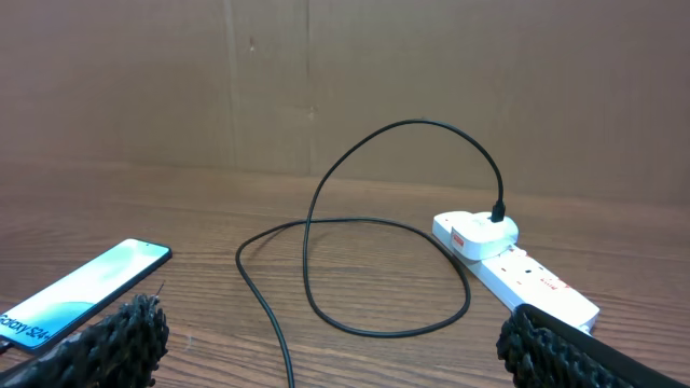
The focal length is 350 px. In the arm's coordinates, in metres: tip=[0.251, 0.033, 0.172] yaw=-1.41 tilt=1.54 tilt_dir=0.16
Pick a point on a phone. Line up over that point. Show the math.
Phone: pixel (81, 291)
Going straight down, the gripper lands: below the image
Error right in the image ~ -0.271 m
Error up in the image ~ 0.204 m
Image right, in the arm's axes = (cos(yaw), sin(yaw)) = (cos(-1.41), sin(-1.41)) = (0.160, -0.987)
Image up, in the arm's axes = (-sin(yaw), cos(yaw)) = (0.987, 0.160)
Move = error right * image right + error up * image up = -0.271 * (0.160, -0.987) + 0.204 * (0.987, 0.160) = (0.158, 0.300) m
Goal = tip + move = (0.251, 0.033) + (0.158, 0.300) = (0.409, 0.333) m
Length of the move = sqrt(0.158**2 + 0.300**2) = 0.339 m
Lined up before the move (within 0.02 m)? 0.339 >= 0.02, so no
